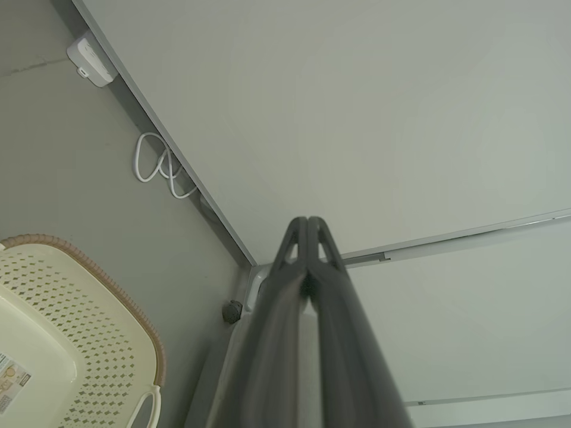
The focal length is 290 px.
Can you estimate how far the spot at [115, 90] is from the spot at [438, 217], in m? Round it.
0.89
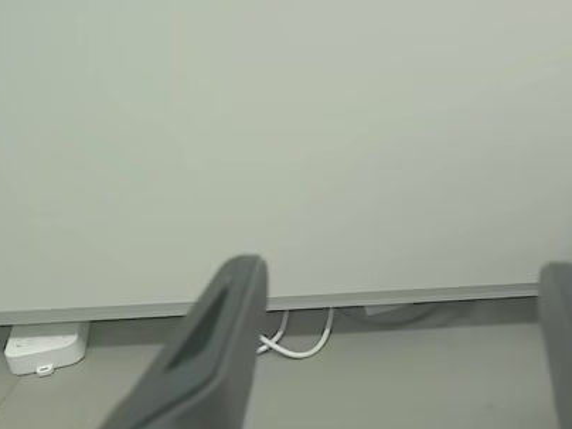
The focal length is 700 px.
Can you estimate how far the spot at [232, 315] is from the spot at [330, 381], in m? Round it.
0.78
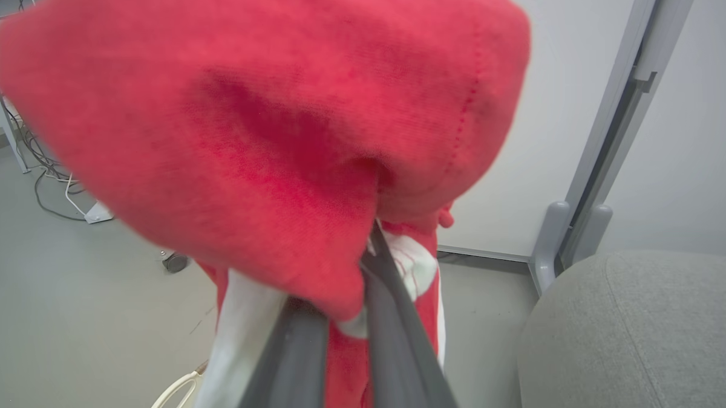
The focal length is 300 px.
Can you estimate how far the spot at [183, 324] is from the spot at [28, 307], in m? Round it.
0.48
